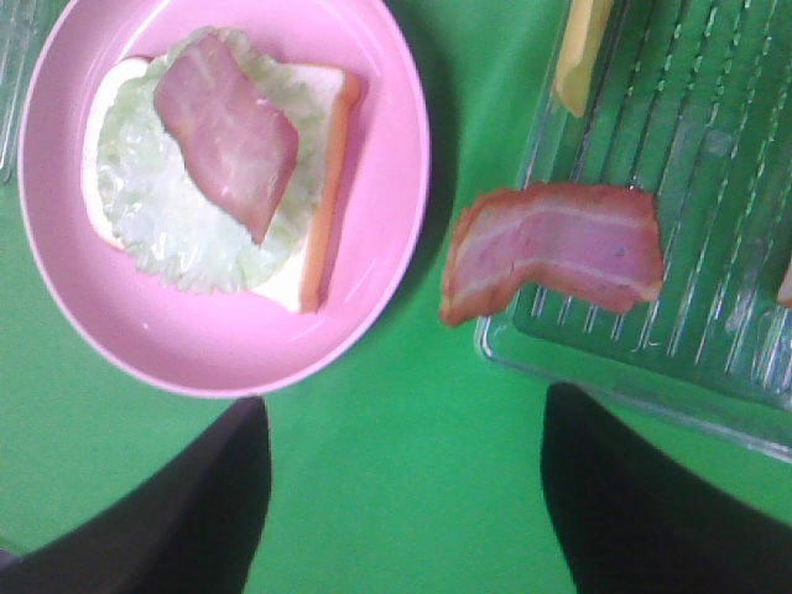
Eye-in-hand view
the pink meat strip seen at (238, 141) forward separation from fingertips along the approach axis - 5.4 in
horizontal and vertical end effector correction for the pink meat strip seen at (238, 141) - 2.2 in left and 1.4 in up
